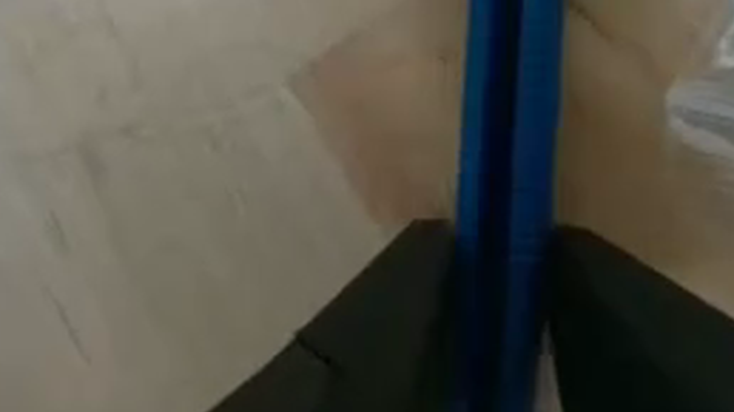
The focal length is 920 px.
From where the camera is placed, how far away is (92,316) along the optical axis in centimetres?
11.0

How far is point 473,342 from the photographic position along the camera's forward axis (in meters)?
0.10

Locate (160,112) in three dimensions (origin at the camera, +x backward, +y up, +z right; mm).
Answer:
(-102, 10, -22)

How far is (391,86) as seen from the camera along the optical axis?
97 mm

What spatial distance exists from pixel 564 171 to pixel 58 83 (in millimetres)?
56

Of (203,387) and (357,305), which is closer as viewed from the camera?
(357,305)

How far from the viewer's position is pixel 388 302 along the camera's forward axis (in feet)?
0.28

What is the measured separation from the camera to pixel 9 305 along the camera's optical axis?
0.11m

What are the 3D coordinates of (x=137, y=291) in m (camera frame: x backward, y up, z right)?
(-0.108, -0.009, -0.026)

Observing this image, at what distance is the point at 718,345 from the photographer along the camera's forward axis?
7.4 cm

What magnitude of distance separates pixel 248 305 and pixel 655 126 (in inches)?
1.92

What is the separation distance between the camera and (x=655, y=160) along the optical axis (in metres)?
0.10

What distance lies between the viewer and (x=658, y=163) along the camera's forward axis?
95 millimetres

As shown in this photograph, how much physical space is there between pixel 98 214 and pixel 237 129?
19 millimetres

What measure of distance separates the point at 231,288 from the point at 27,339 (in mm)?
26

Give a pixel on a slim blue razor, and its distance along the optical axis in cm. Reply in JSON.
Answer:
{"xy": [522, 123], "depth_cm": 9.0}
